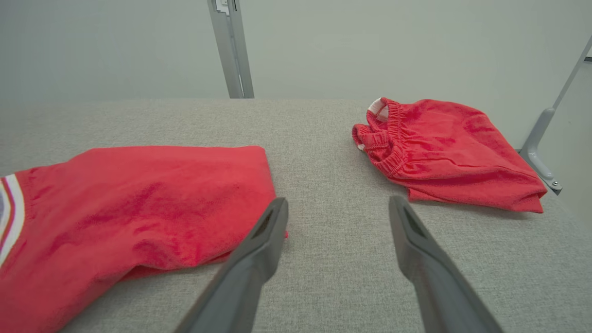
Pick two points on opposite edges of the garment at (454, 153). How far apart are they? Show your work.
True size ≈ 18.8 cm
Endpoints: (355, 143), (522, 160)
Size in the image = sqrt((522 - 355)^2 + (160 - 143)^2) = 168 px
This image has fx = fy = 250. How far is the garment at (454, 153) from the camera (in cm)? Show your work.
Depth = focal length * true size / size in the image = 250 * 18.8 / 168 = 28.0 cm
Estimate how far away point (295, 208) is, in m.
0.240
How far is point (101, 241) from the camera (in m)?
0.177
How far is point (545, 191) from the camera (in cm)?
24.5
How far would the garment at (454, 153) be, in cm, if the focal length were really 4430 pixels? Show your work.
Depth = focal length * true size / size in the image = 4430 * 18.8 / 168 = 495.7 cm
